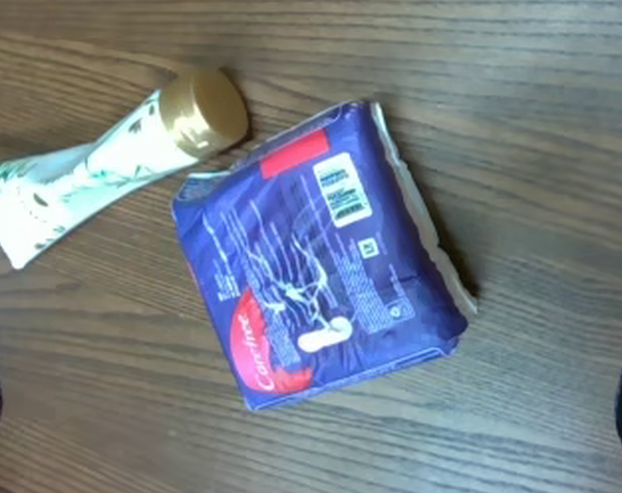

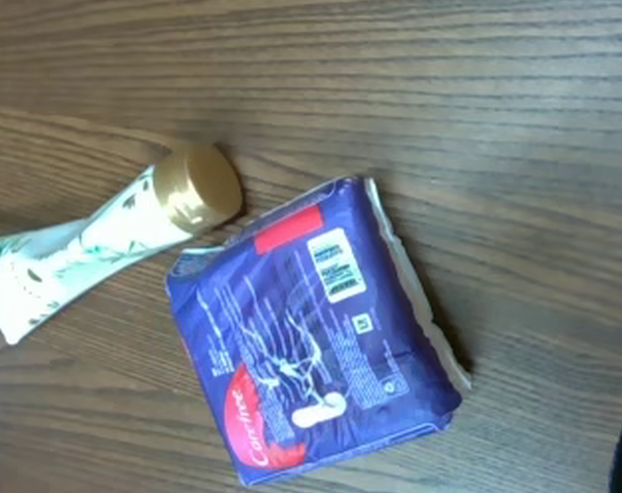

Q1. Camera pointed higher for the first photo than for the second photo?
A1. no

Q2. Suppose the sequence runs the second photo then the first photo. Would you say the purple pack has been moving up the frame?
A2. yes

